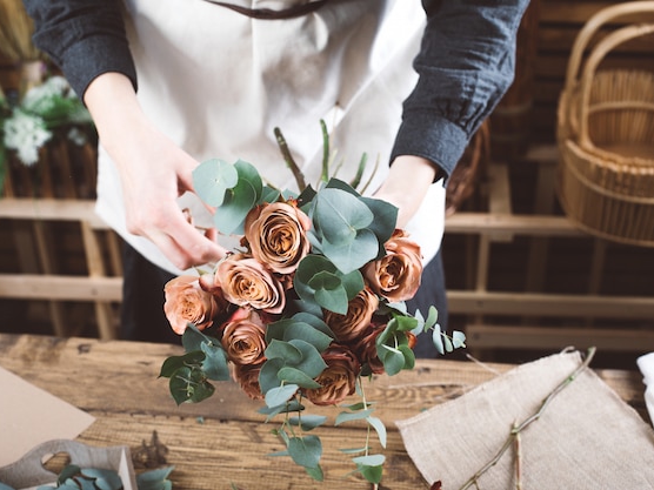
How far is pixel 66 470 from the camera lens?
1.06 metres

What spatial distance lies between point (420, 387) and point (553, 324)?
5.77 ft

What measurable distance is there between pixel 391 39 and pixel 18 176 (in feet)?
5.04

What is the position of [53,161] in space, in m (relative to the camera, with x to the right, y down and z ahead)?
(-0.80, -0.24, 2.33)

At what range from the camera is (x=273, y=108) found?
1313 millimetres

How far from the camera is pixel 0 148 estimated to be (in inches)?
87.2

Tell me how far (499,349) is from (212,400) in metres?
1.75

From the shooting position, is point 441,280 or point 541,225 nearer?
point 441,280

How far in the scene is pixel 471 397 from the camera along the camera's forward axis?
1216 millimetres

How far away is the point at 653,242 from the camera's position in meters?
2.06

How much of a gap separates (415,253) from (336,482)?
41cm

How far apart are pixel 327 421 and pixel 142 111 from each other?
56 centimetres

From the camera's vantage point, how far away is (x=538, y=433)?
1146 mm

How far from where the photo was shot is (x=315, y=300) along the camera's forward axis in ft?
2.64

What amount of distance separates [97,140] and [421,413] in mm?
1423

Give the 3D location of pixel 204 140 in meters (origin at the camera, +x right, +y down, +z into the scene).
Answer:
(-0.21, -0.18, 1.37)

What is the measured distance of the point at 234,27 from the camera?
123 centimetres

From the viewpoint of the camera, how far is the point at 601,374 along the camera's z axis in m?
1.27

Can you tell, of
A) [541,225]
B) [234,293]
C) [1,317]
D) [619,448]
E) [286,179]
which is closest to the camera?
[234,293]

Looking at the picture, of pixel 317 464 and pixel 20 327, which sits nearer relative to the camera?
pixel 317 464

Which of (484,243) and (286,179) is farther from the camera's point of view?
(484,243)

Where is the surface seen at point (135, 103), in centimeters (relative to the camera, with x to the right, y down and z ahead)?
(-28, -21, 118)

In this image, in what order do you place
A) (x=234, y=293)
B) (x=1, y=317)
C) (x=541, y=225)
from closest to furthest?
(x=234, y=293) → (x=541, y=225) → (x=1, y=317)
